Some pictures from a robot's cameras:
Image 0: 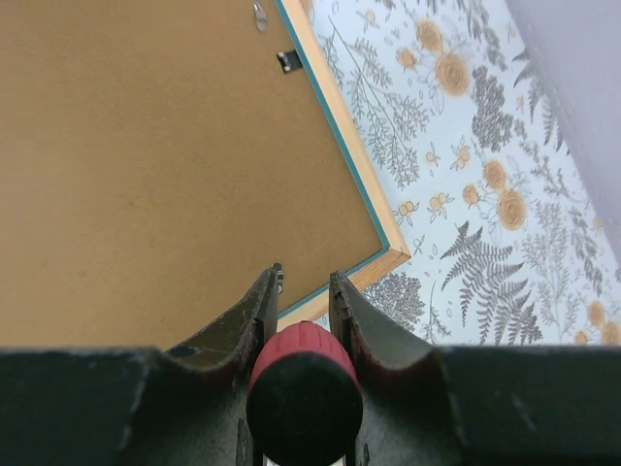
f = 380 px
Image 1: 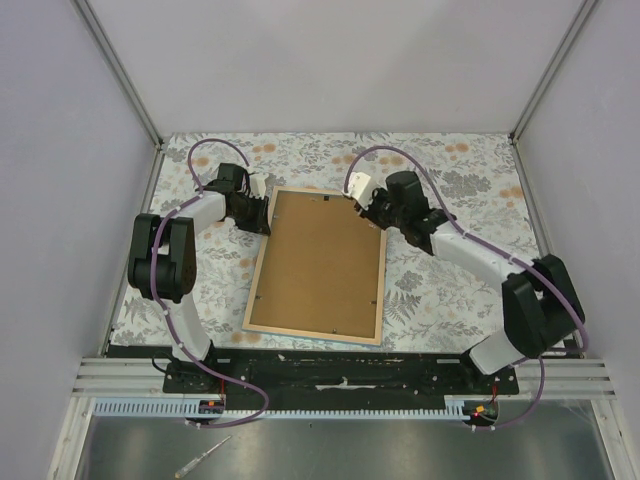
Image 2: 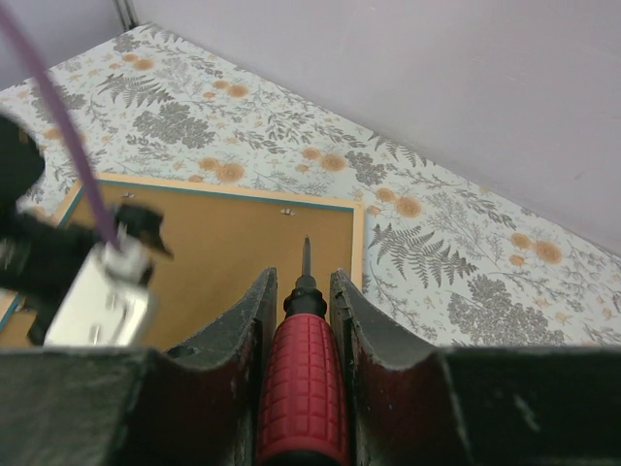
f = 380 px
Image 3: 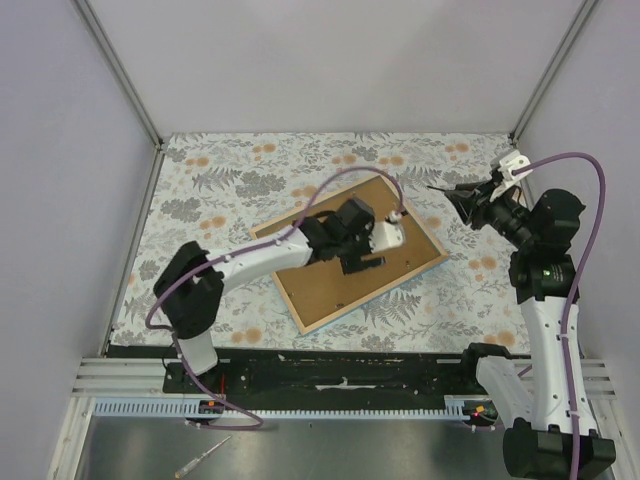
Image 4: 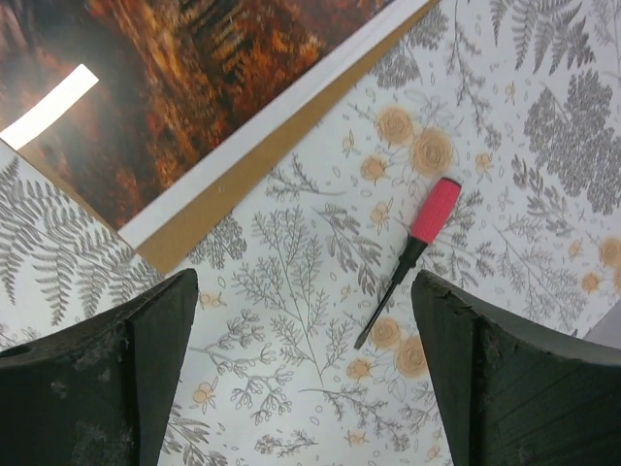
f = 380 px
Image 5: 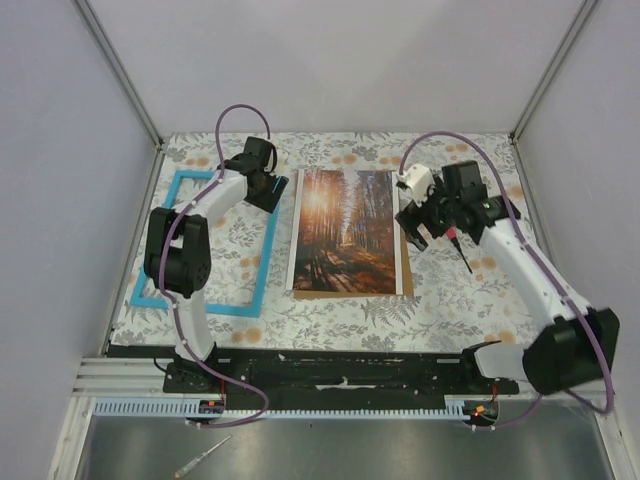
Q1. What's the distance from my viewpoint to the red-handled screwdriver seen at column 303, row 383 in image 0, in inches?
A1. It's roughly 2.9 inches from the lens.

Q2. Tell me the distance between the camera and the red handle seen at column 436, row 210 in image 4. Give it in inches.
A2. The camera is 12.1 inches from the red handle seen at column 436, row 210 in image 4.

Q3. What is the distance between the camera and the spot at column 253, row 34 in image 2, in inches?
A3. 28.6 inches.

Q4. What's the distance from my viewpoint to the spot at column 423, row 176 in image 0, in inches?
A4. Roughly 13.4 inches from the viewpoint.

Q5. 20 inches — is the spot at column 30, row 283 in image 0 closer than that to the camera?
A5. Yes

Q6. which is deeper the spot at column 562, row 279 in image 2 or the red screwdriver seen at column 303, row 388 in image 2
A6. The more distant is the spot at column 562, row 279 in image 2.

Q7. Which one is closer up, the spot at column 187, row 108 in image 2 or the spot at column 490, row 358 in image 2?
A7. That would be the spot at column 490, row 358 in image 2.

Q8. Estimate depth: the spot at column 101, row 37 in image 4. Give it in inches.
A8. About 9.5 inches.

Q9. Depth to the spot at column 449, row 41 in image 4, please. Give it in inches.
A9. The spot at column 449, row 41 in image 4 sits about 12.2 inches away.

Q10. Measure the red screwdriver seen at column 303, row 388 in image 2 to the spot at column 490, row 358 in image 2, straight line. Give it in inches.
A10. About 2.5 inches, straight-line.

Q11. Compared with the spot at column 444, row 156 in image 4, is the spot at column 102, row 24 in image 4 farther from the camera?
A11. No

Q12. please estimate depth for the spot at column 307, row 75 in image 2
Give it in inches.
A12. 28.2 inches from the camera.

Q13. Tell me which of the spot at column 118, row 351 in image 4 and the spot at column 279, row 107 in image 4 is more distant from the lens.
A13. The spot at column 279, row 107 in image 4.

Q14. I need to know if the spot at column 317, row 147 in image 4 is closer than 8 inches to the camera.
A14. No

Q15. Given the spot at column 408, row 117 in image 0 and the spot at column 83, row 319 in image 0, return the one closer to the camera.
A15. It's the spot at column 83, row 319 in image 0.

